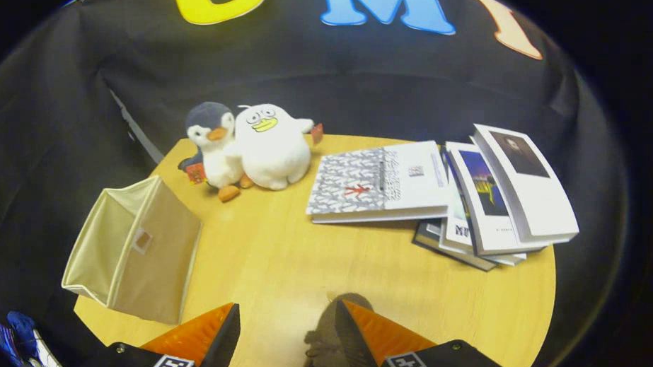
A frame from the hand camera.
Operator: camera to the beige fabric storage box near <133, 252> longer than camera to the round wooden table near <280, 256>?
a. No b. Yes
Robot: a. No
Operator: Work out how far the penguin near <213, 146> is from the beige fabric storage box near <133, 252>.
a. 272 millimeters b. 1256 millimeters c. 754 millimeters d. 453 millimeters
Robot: a. 272 millimeters
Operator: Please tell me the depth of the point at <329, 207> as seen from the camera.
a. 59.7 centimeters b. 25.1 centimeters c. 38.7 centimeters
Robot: c. 38.7 centimeters
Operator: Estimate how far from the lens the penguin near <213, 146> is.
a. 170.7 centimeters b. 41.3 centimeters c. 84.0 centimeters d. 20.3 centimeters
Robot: b. 41.3 centimeters
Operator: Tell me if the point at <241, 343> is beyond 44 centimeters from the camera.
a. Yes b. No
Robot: b. No
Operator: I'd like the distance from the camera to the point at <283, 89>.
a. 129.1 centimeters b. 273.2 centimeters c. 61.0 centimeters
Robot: c. 61.0 centimeters
